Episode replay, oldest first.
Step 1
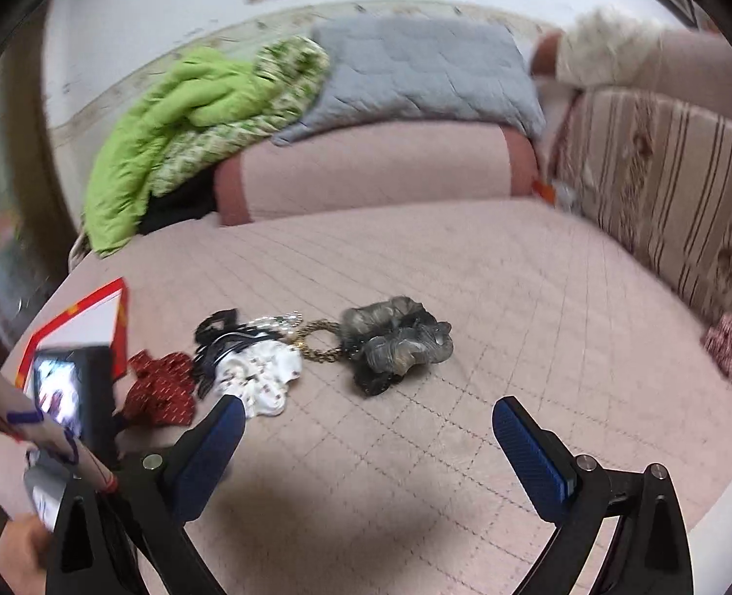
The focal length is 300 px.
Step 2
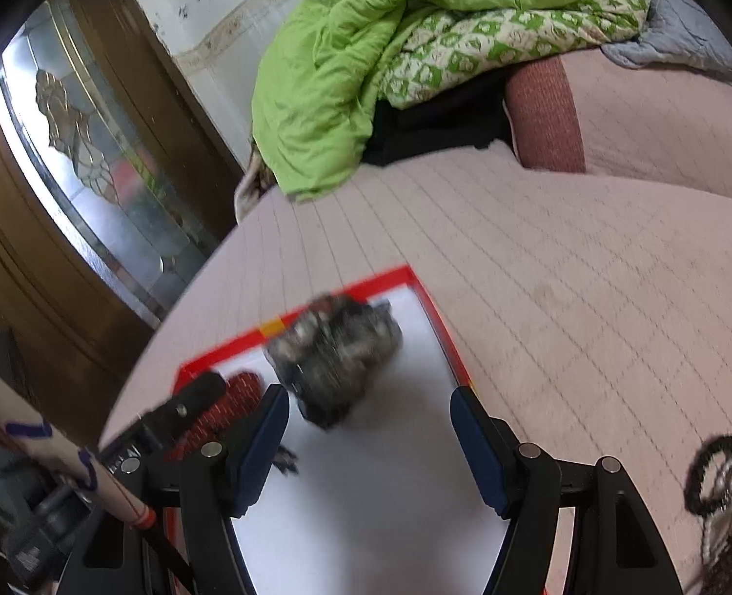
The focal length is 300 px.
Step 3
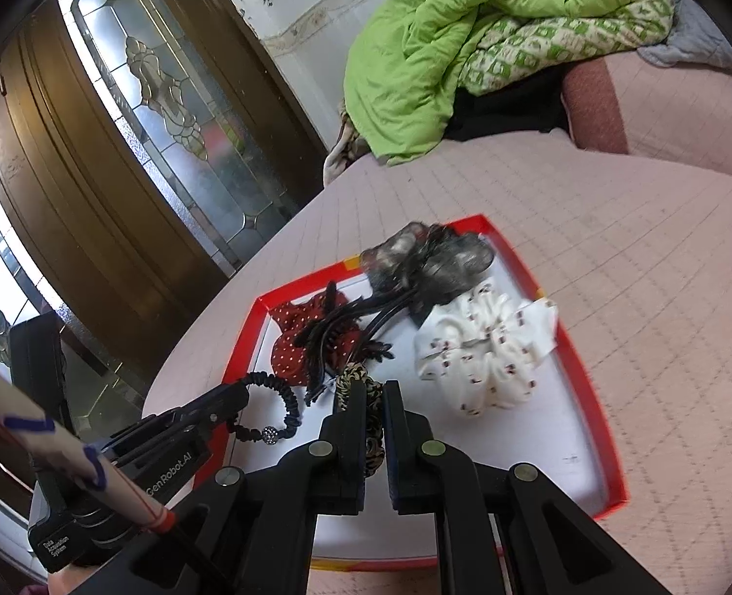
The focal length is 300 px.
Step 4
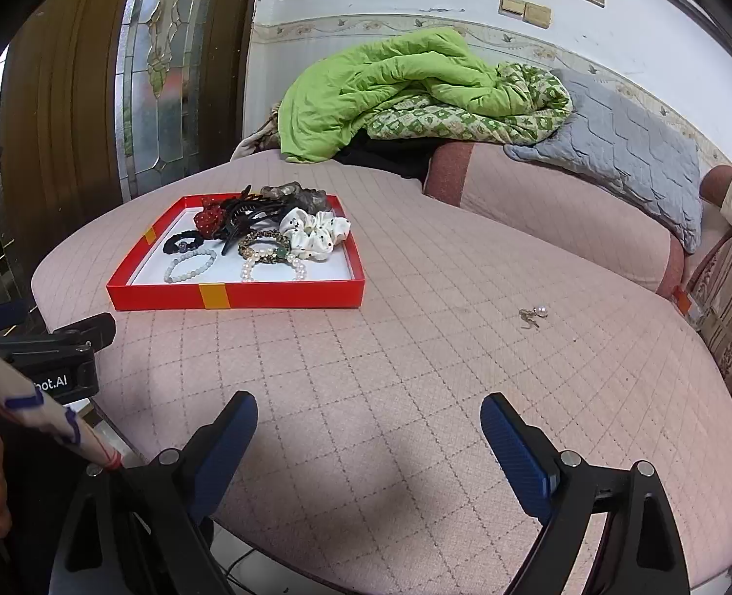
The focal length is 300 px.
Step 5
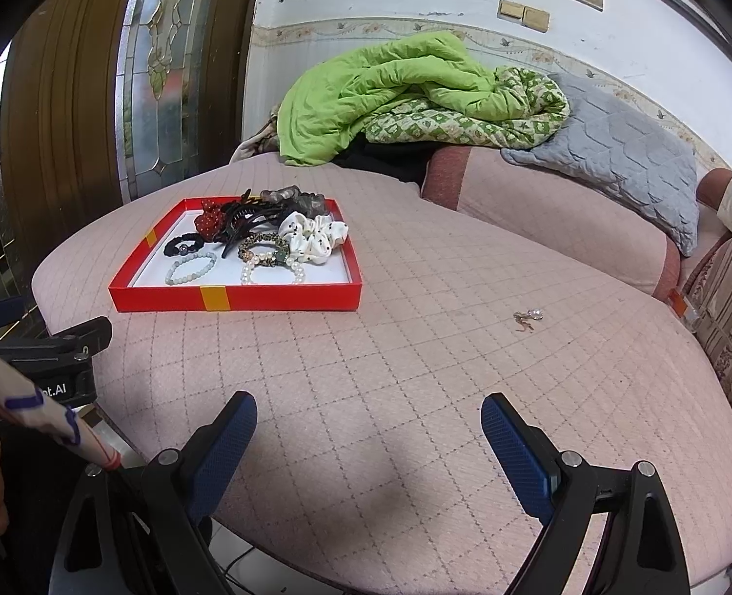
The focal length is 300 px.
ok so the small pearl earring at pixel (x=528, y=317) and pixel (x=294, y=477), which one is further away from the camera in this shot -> small pearl earring at pixel (x=528, y=317)
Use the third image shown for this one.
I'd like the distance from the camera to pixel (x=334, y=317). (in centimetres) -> 19.4
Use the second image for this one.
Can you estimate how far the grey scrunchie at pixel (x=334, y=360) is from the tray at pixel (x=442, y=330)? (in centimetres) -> 7.6
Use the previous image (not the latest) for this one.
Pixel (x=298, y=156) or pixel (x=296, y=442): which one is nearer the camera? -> pixel (x=296, y=442)
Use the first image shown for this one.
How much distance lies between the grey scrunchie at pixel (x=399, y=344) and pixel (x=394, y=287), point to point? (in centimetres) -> 16.4
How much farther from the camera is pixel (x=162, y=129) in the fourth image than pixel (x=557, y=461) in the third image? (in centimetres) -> 63.6
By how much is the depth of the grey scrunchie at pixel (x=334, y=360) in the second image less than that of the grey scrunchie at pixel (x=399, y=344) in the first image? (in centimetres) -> 3.8
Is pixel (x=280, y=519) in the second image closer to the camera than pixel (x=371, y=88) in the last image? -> Yes
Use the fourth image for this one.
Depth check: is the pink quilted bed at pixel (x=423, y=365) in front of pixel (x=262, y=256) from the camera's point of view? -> Yes
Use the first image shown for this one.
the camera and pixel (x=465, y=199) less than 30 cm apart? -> No
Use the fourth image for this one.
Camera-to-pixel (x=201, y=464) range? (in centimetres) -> 6.1
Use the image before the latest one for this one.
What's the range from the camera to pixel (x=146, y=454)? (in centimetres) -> 14.6
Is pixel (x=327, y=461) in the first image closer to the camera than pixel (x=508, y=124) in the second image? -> Yes
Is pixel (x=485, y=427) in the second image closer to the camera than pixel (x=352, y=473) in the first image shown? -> Yes
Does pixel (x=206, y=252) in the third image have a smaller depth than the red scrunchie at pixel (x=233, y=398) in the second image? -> No
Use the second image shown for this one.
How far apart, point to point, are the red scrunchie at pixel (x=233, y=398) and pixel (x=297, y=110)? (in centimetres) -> 43.3
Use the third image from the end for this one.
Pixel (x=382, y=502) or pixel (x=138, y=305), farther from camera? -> pixel (x=138, y=305)
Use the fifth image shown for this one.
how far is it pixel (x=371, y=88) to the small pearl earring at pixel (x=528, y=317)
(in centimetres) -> 73.1
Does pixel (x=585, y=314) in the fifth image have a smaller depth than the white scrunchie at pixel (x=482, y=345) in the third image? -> No
